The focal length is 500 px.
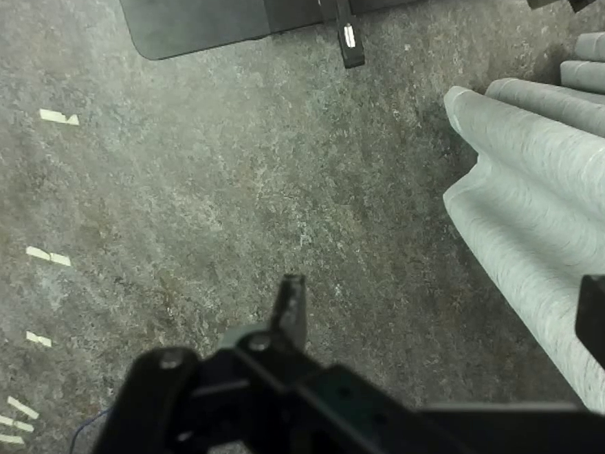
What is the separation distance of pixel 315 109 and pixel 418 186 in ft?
1.213

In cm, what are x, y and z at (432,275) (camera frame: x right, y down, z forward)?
(40.1, 15.0, 153.0)

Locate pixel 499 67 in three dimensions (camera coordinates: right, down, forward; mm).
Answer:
(536, -435, 1336)

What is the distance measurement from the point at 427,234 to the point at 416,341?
1.197 ft

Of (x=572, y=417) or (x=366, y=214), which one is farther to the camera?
(x=366, y=214)

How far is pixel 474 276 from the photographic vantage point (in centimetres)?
151.9

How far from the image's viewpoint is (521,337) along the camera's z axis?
1.566 metres

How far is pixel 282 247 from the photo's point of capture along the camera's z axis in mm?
1544

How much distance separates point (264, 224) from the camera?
60.11 inches

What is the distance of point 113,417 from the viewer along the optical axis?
9.3 cm

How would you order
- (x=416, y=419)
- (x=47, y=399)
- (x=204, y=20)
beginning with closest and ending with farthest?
(x=416, y=419)
(x=204, y=20)
(x=47, y=399)

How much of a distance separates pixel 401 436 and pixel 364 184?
55.20 inches

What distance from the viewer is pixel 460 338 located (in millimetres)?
1586

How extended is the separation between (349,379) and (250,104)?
1386 mm

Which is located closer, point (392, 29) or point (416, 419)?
point (416, 419)

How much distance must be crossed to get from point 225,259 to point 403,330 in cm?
60.5

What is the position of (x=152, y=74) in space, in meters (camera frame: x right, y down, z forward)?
(-0.406, -0.418, 1.420)

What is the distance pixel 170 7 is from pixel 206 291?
81.7cm

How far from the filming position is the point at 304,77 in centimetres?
139.0

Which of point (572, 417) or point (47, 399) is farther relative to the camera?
point (47, 399)

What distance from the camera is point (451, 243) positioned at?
1494 mm

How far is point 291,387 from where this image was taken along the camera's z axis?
9.5 cm

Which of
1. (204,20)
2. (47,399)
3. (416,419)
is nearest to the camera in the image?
(416,419)
